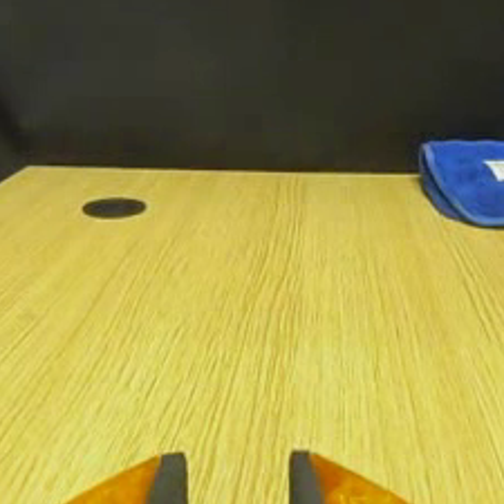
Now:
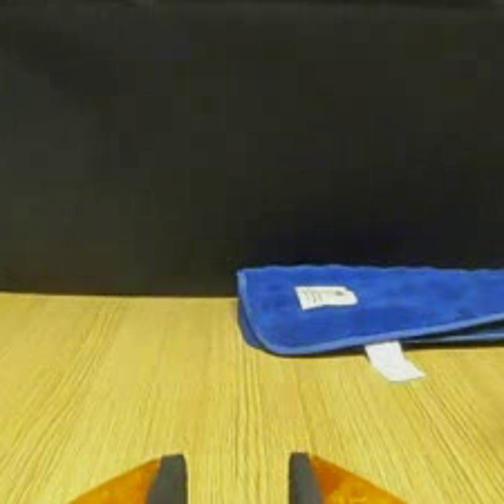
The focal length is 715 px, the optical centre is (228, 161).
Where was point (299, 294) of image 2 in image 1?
[490, 167]
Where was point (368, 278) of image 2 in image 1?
out of view
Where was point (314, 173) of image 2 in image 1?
out of view
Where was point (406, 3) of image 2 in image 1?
out of view
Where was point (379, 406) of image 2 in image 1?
out of view
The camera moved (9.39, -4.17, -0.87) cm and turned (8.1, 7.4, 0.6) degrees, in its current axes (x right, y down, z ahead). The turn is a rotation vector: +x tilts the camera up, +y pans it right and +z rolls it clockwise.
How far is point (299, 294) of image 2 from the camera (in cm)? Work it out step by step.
In image 1: (490, 167)
Lens distortion: too large to triangulate
Depth ≈ 65.1 cm
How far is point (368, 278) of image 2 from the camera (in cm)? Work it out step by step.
In image 1: out of view, so can't triangulate
Depth ≈ 66.7 cm
